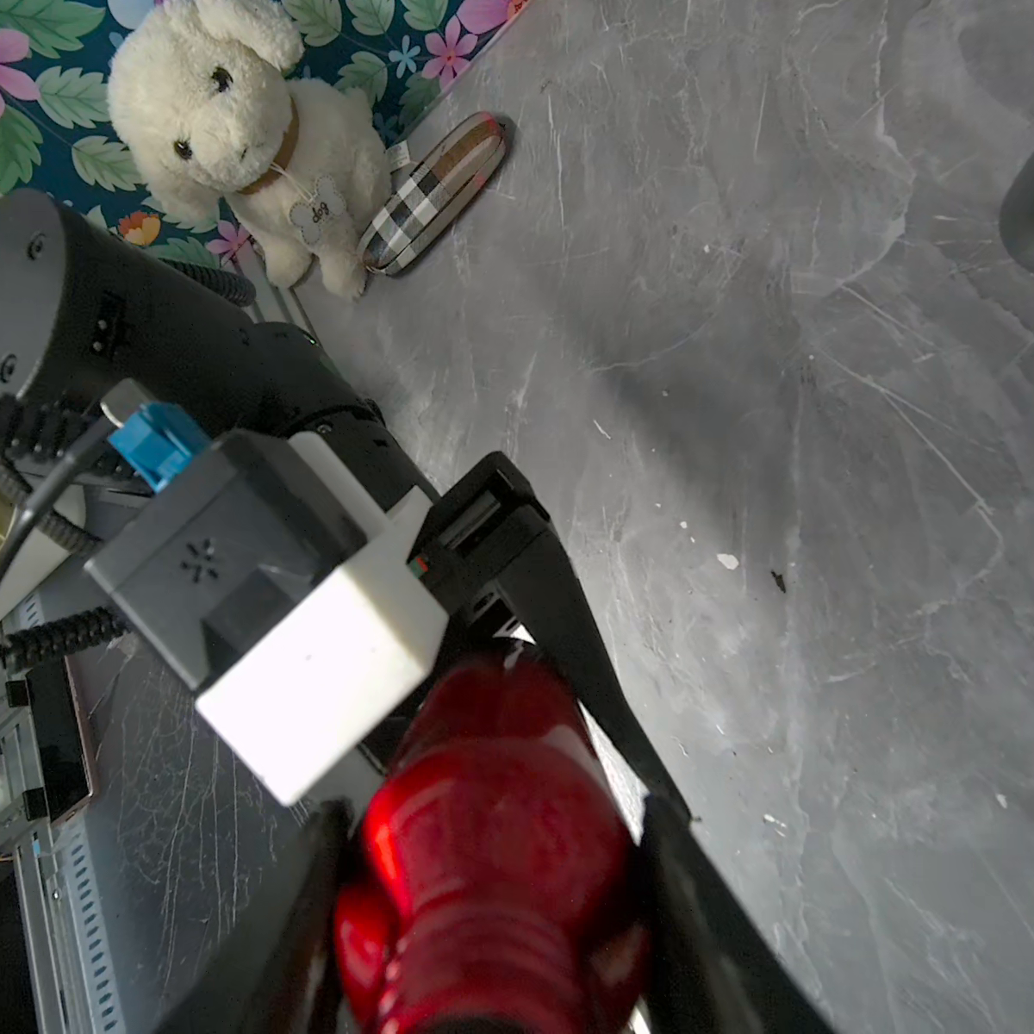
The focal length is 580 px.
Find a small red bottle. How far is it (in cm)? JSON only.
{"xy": [489, 931], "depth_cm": 6.4}
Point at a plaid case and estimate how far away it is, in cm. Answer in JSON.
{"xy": [444, 181], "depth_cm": 50.1}
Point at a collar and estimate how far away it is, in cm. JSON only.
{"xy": [289, 141], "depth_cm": 46.4}
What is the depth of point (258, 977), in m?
0.06
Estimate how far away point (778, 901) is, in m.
0.34
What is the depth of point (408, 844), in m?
0.07
